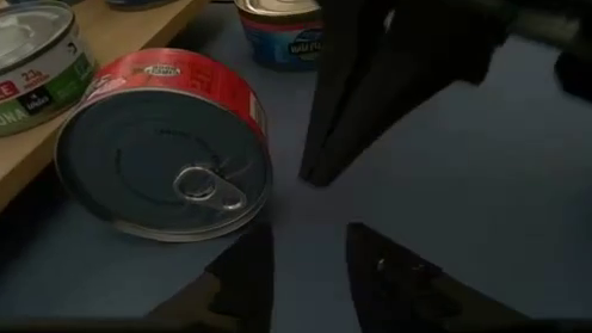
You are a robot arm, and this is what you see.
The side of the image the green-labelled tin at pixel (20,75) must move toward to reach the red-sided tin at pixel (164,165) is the right.
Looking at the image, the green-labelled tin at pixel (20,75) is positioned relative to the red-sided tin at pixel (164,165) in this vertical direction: up.
